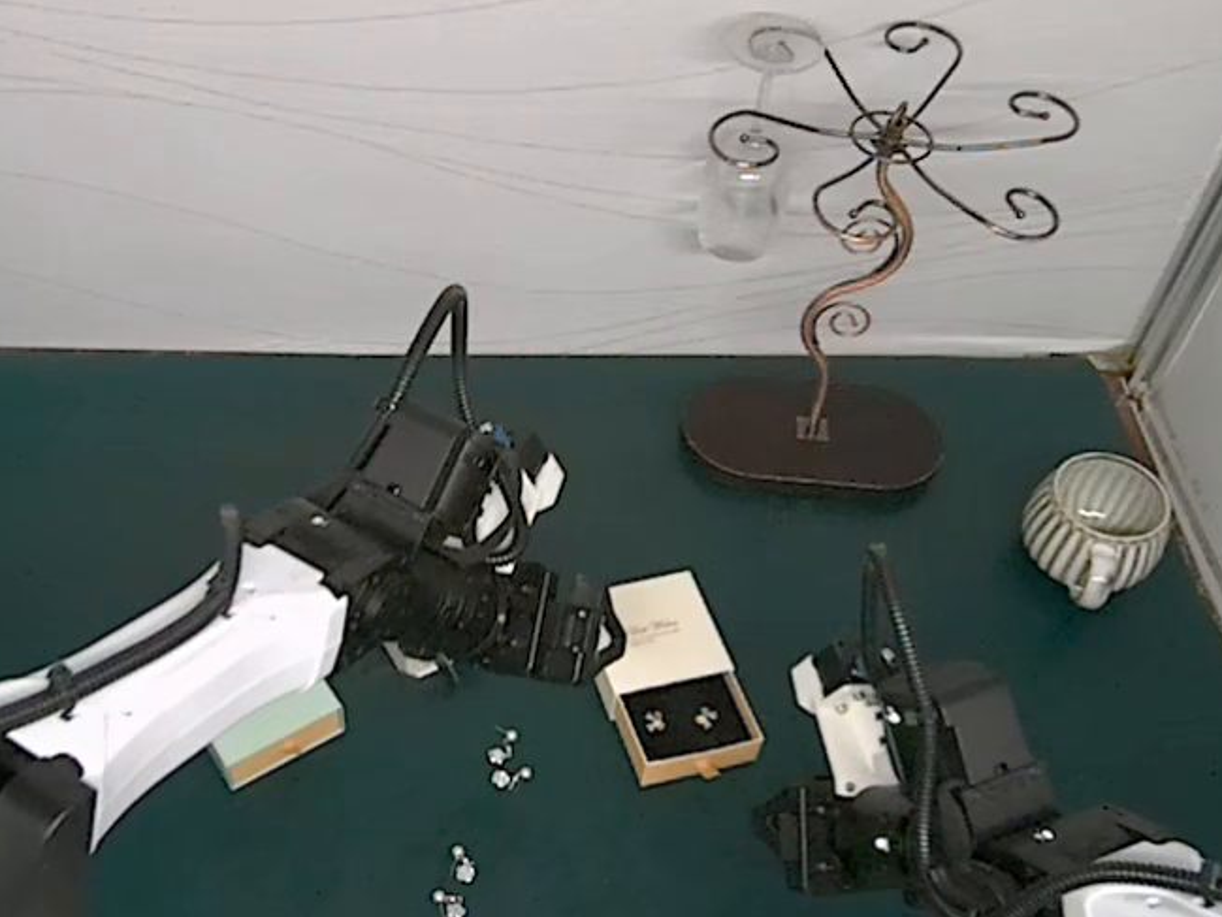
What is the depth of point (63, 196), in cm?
115.8
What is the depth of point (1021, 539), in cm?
109.8
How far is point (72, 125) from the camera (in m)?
1.078
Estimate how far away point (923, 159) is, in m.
0.927
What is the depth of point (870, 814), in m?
0.786
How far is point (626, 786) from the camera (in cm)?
97.6
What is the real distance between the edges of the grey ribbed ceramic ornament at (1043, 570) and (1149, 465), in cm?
13.1
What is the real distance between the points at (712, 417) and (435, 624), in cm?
50.0
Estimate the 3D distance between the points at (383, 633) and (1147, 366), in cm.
90.4
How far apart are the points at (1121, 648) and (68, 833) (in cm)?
88.1
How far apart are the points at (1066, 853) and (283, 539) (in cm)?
39.9
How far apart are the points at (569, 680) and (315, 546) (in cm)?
19.9
